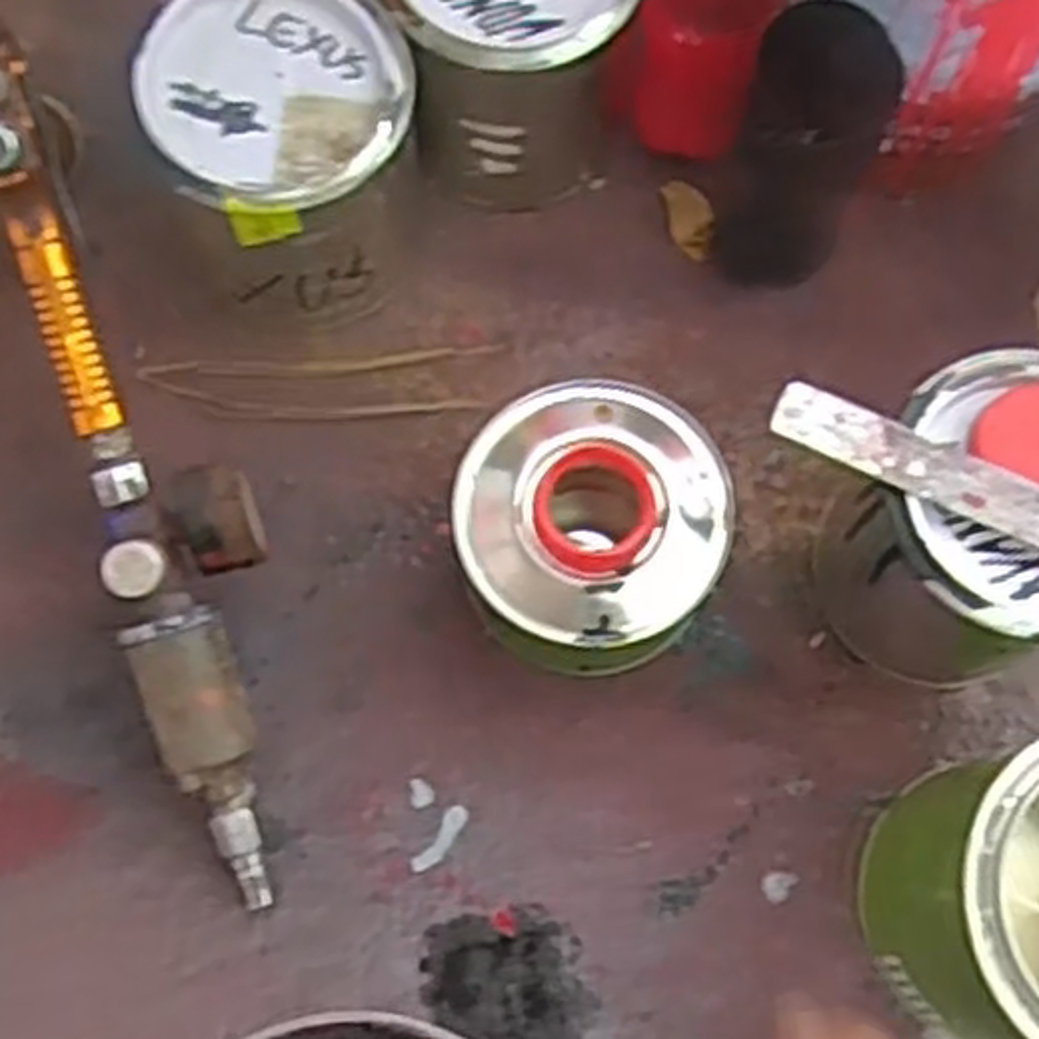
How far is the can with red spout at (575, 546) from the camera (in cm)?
52.0
